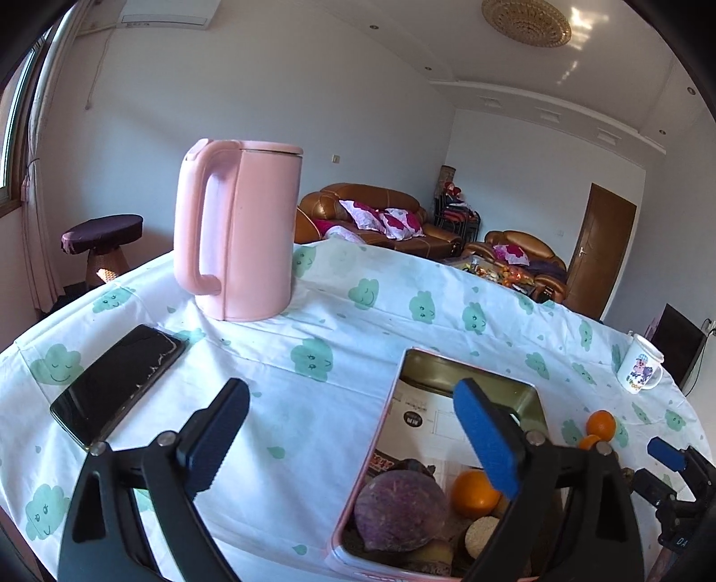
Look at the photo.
* **the surface at (214, 382) camera range:** 0.2 m
* **the surface at (329, 435) camera range:** 0.2 m
* **the surface at (389, 284) camera range:** 0.4 m
